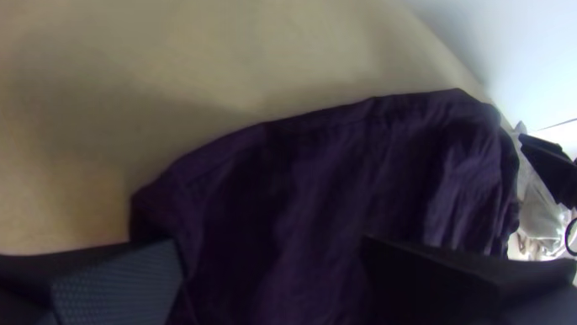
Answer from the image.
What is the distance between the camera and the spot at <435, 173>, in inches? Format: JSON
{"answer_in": 10.0}
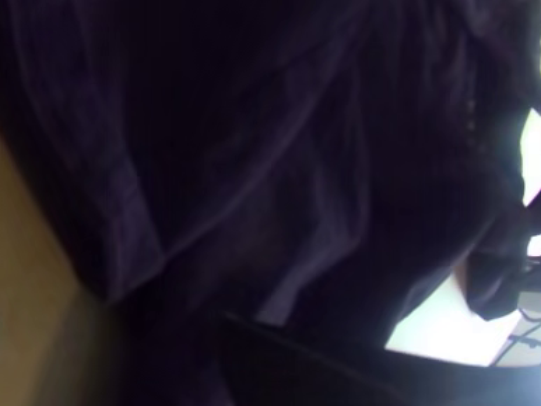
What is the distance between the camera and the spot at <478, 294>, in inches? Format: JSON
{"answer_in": 16.9}
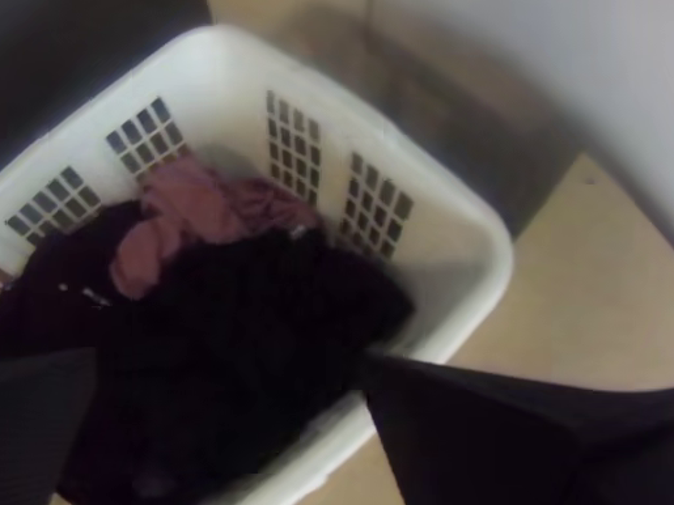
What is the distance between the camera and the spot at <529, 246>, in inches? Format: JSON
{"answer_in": 14.2}
